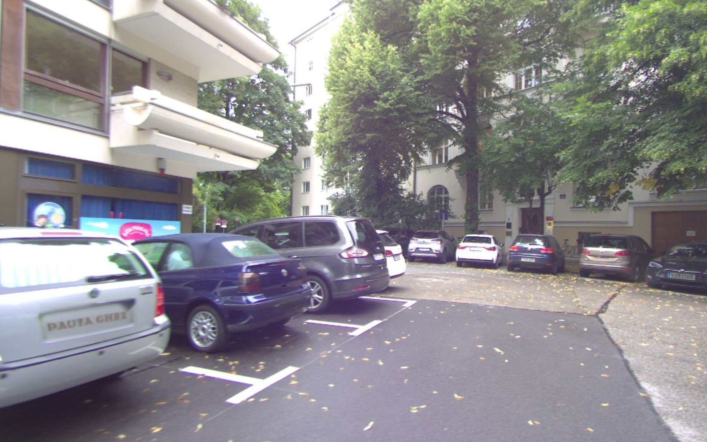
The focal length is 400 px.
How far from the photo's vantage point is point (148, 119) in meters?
8.25

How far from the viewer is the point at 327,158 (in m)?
27.3

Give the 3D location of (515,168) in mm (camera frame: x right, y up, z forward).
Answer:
(7248, 2247, 17719)

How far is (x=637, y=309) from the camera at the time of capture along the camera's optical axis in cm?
748

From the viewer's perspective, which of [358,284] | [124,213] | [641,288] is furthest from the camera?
[641,288]

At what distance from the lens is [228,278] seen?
472 centimetres

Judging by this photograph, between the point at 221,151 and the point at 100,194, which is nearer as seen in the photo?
the point at 100,194

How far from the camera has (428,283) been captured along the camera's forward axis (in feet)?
34.6

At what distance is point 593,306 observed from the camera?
7.78 metres

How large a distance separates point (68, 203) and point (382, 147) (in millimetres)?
16451

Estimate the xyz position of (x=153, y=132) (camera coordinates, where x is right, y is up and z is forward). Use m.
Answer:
(-4.29, 1.81, 8.61)

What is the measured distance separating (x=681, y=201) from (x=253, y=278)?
22.7m

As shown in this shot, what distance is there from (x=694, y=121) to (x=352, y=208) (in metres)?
21.7

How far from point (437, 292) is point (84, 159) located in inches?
327

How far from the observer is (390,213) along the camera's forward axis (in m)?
25.8

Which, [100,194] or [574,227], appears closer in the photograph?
[100,194]

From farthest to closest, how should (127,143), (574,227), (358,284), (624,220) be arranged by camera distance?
(574,227) → (624,220) → (127,143) → (358,284)

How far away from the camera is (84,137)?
869 cm

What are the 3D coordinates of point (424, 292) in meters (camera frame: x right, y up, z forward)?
(1.65, -1.58, 9.15)

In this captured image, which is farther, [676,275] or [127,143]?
[676,275]

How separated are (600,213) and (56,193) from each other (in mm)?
24546

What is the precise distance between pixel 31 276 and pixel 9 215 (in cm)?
564

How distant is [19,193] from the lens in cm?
771
